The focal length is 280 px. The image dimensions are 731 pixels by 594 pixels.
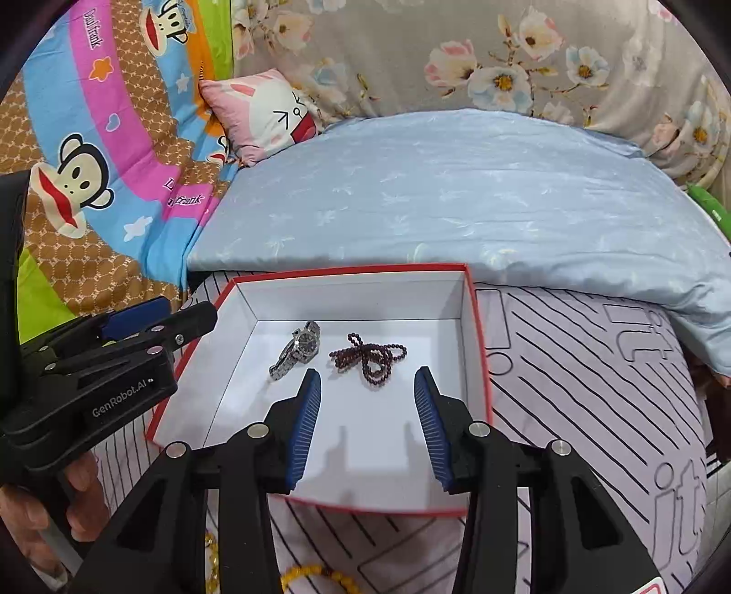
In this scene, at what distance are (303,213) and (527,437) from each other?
0.391m

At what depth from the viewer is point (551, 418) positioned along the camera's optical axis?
0.172m

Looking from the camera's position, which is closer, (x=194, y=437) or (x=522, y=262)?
(x=194, y=437)

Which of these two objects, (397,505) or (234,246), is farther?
(234,246)

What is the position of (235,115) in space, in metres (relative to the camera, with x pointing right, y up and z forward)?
(-0.390, 0.568, 0.627)

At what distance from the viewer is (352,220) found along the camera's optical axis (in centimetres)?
35.6

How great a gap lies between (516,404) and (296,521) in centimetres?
18.6

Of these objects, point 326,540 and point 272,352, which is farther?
point 272,352

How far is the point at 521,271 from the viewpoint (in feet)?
0.836

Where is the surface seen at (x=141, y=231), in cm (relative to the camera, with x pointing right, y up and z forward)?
(-40.1, 13.5, 37.2)

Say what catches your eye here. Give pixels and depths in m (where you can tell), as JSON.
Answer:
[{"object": "silver watch", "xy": [296, 350], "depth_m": 0.249}, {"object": "yellow bead bracelet", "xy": [315, 570]}, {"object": "gold chain", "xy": [210, 548]}]

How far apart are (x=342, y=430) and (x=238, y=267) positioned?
270 mm

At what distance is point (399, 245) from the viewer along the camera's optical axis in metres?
0.301

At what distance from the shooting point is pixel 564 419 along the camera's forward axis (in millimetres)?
168

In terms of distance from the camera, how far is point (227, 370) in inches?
9.75

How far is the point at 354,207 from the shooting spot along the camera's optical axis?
0.383 metres

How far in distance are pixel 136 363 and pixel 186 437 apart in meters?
0.159

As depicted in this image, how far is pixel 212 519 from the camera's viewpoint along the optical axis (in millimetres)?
153
